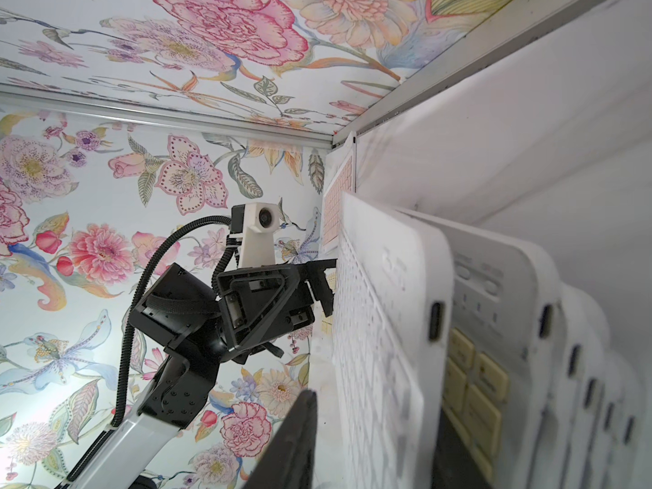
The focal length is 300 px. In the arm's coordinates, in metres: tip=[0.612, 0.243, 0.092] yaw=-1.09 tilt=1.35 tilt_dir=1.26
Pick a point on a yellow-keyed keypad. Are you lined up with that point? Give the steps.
Yellow-keyed keypad: pixel (453, 388)
Where the gripper would land if lowered vertically: (451, 403)
Error right in the picture: about 0.001 m
Error up in the picture: about 0.004 m
Picture right, in the arm's axes = (cos(yaw), sin(yaw)) = (cos(-1.09), sin(-1.09)) = (0.462, -0.887)
Picture up, in the arm's axes = (-sin(yaw), cos(yaw)) = (0.887, 0.462)
Move = error right * picture right + error up * picture up = 0.001 * (0.462, -0.887) + 0.004 * (0.887, 0.462) = (0.004, 0.001) m
New position = tip + move = (0.612, 0.243) + (0.004, 0.001) = (0.616, 0.244) m
Distance to move = sqrt(0.004^2 + 0.001^2) = 0.004 m
Lined up (within 0.02 m)? 0.004 < 0.02, so yes
